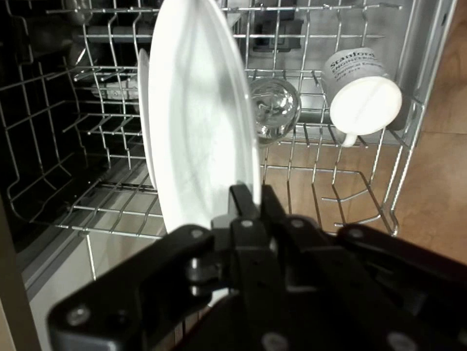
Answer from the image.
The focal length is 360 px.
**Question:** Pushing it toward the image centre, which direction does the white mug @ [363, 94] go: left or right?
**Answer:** left

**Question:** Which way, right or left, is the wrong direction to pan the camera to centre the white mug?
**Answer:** left

